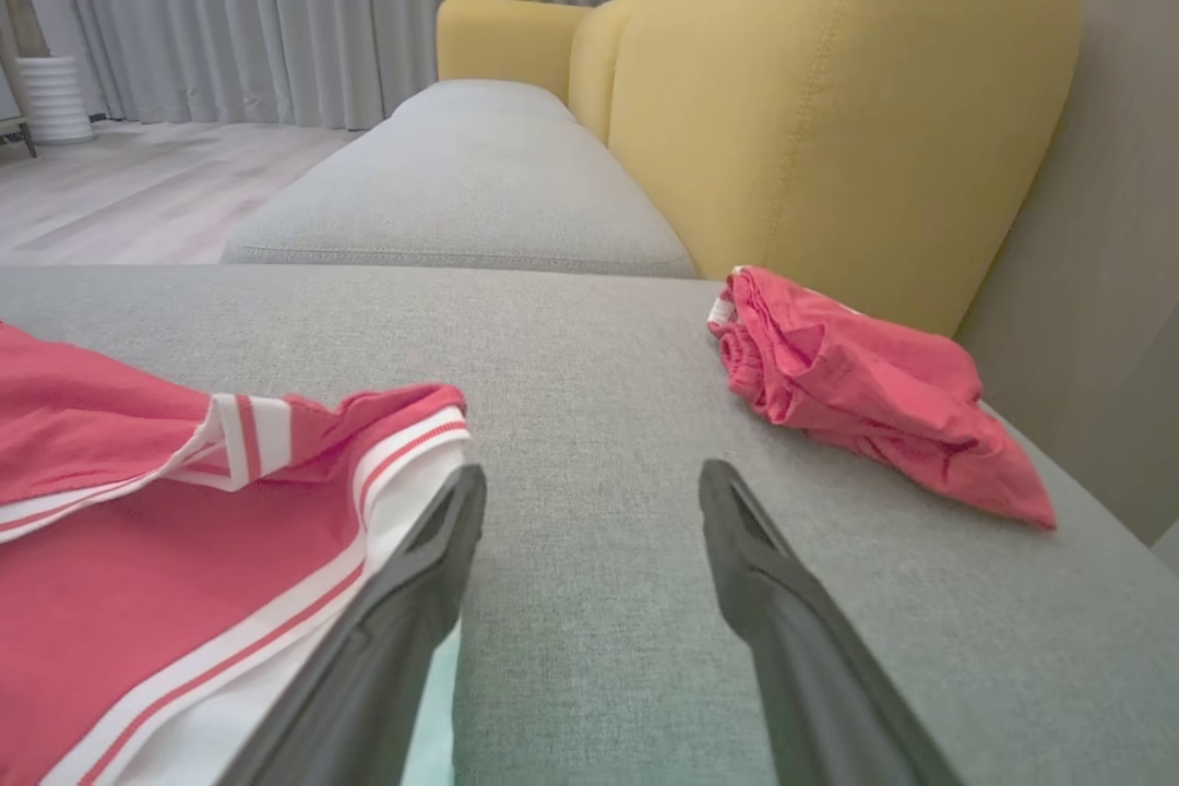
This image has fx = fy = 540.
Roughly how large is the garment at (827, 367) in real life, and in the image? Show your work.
Actual size ≈ 18.1 cm
Endpoints: (710, 317), (1022, 450)
Apparent size = √((1022 − 710)² + (450 − 317)²) = 339 px
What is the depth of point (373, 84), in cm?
303.6
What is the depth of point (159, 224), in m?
1.572
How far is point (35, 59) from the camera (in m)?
2.166
